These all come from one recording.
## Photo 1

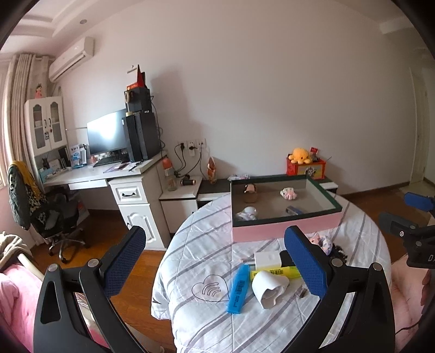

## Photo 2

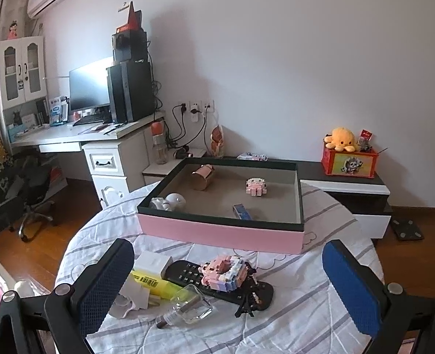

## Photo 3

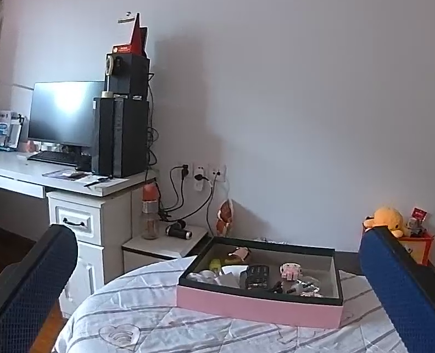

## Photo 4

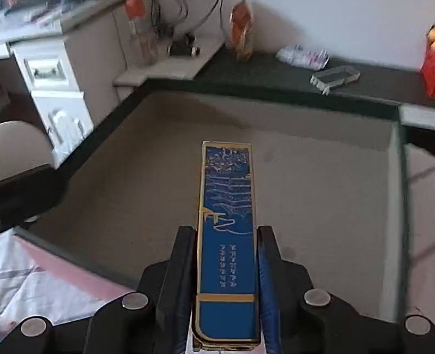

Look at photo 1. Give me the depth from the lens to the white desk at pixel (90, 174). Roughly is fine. 1.12 metres.
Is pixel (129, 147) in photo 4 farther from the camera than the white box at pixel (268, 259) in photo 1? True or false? True.
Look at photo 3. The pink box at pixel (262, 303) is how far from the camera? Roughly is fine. 0.52 metres.
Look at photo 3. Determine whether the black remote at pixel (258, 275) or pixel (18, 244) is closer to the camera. The black remote at pixel (258, 275).
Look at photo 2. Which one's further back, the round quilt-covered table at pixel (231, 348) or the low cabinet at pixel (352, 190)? The low cabinet.
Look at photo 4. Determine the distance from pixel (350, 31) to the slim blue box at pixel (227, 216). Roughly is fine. 1.19 metres.
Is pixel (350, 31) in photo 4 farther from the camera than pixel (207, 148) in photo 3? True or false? False.
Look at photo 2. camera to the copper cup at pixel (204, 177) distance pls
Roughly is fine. 0.50 metres.
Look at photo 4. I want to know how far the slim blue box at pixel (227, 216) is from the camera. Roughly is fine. 0.11 metres.
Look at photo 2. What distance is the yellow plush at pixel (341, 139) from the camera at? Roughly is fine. 1.11 metres.
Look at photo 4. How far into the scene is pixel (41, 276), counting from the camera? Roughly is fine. 0.25 metres.
